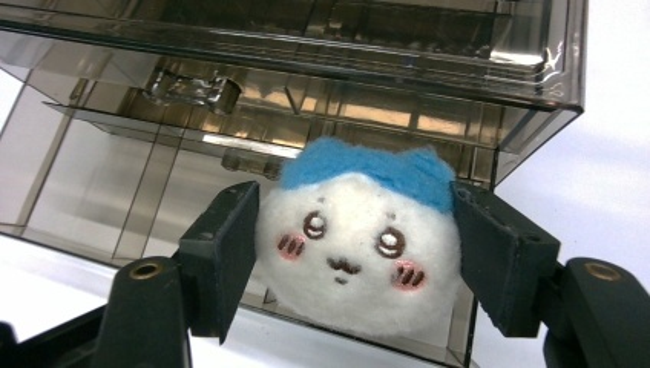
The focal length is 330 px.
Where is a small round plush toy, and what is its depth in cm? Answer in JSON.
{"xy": [357, 239], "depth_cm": 7.8}
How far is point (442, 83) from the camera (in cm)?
8.7
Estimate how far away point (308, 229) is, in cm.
8.1
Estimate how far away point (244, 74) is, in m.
0.108
